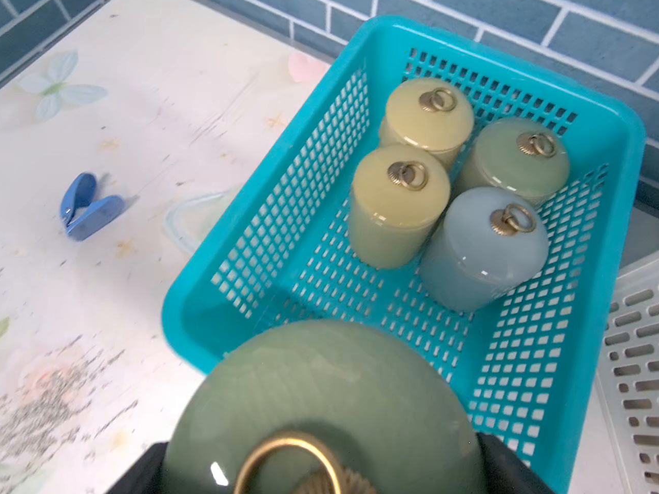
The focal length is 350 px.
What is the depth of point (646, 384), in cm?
28.0
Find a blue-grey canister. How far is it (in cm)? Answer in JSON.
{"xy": [483, 250], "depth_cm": 27.0}
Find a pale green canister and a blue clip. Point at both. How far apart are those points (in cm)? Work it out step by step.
Pale green canister: at (516, 159), depth ≈ 30.6 cm
Blue clip: at (92, 213), depth ≈ 35.6 cm
Gap in the image plane ≈ 40.9 cm
Depth gap = 35.6 − 30.6 = 5.0 cm
Distance = √(gap in the image plane² + depth gap²) = √(40.9² + 5.0²) = 41.2 cm
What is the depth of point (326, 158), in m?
0.35
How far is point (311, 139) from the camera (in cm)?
31.3
